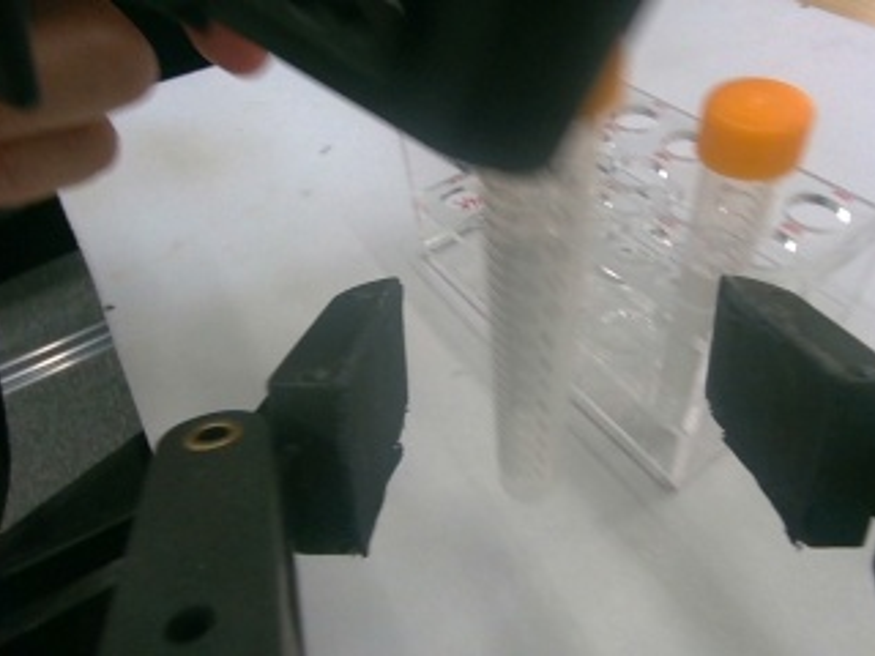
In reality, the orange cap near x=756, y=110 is 0.7 inches wide.
